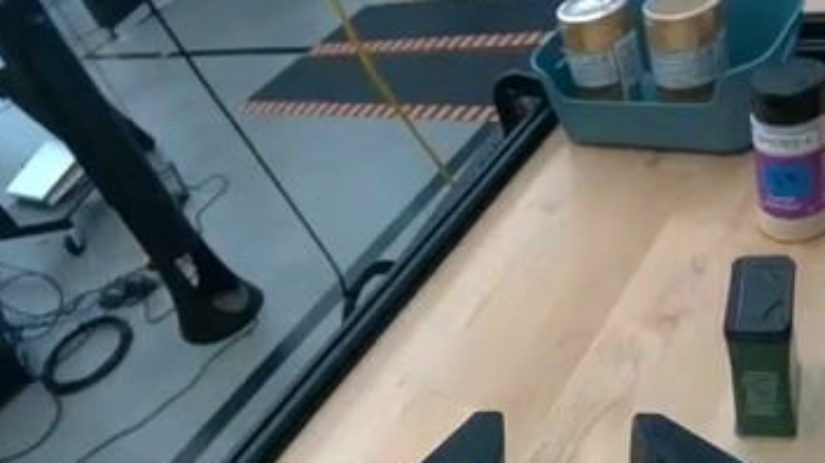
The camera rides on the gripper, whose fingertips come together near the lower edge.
For alignment with the dark green pepper tin at (765, 342), what lateral step should the arm take in centimetres? Tell me briefly.
Answer: About 11.6 cm to the right.
Robot, how far forward along the gripper's pointing direction is the dark green pepper tin at (765, 342) from your fingertips in centimetres? Tell me briefly.
Answer: About 23.5 cm.
